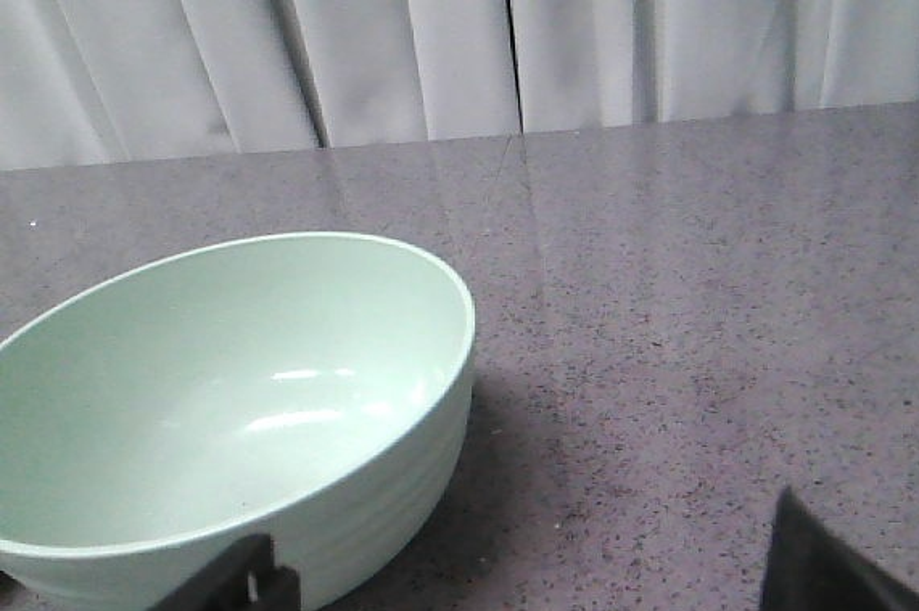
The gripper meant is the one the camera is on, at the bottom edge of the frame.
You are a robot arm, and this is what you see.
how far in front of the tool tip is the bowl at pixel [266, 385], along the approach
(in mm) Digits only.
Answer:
266
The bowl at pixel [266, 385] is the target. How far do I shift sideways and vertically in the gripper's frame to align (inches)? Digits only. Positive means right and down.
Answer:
(-4.9, 3.0)
